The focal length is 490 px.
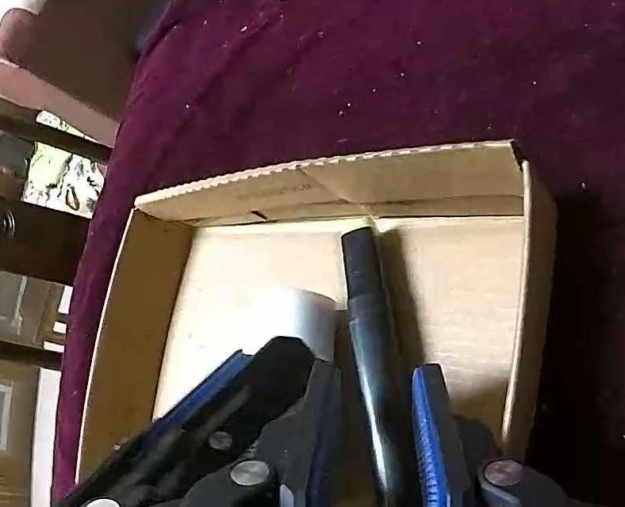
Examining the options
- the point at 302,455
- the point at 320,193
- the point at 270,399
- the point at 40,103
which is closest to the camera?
the point at 302,455

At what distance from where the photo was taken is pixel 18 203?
680mm

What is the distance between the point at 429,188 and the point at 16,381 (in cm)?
305.3

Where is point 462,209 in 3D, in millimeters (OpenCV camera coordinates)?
(46, -14, 147)

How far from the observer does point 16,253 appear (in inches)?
26.32

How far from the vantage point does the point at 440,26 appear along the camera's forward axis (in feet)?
0.610

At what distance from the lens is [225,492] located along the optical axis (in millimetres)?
75

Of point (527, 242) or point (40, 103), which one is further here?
point (40, 103)

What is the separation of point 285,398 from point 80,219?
713 millimetres

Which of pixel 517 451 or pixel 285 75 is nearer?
pixel 517 451

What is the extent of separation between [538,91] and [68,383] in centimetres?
34.6

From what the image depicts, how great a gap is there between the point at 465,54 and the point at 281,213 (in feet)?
0.319

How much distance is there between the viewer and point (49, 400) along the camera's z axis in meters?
2.351

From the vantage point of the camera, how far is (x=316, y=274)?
18.9cm

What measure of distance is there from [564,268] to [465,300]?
3.1 centimetres

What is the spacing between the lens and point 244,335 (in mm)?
208

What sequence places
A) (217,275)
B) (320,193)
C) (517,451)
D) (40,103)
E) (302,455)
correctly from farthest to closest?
(40,103), (217,275), (320,193), (517,451), (302,455)

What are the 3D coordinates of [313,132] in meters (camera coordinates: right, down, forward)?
(0.000, -0.055, 0.221)

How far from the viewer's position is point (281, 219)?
0.206 m

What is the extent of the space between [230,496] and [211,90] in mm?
274

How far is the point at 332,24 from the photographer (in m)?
0.237

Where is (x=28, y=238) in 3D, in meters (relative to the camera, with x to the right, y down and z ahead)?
(-0.451, -0.024, 0.681)
